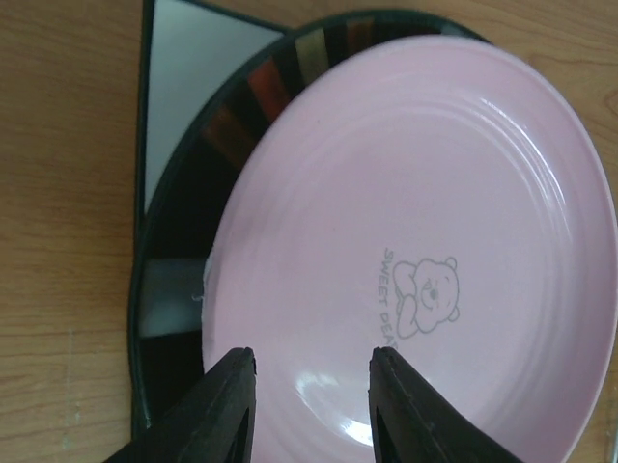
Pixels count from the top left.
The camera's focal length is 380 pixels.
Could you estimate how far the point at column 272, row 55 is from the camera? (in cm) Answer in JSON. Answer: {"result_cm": 11.8}
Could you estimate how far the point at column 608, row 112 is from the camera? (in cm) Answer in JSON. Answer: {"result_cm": 28.4}
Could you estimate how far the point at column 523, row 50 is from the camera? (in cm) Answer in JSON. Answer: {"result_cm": 24.1}
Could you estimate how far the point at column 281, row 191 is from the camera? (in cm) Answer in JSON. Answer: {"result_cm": 12.6}
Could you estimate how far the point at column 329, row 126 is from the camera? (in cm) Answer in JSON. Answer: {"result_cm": 13.0}
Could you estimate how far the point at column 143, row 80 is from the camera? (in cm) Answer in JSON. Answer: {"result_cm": 12.9}
